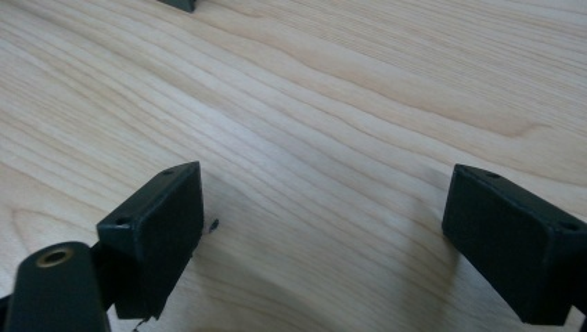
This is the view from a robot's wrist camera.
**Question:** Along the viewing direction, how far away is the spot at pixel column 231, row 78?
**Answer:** The camera is 132 mm from the spot at pixel column 231, row 78.

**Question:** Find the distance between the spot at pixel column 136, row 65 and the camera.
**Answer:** The depth is 136 mm.

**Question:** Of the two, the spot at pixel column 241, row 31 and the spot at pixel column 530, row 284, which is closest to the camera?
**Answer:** It's the spot at pixel column 530, row 284.

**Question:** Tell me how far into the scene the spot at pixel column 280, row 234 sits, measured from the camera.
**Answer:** Approximately 102 mm.

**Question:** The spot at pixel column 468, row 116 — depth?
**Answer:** Estimated at 122 mm.

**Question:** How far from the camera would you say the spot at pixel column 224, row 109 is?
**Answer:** That's 124 mm.

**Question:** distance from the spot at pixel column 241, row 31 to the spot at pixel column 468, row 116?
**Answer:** Roughly 110 mm in a straight line.

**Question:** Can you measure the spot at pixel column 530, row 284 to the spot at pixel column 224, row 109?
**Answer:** 110 mm

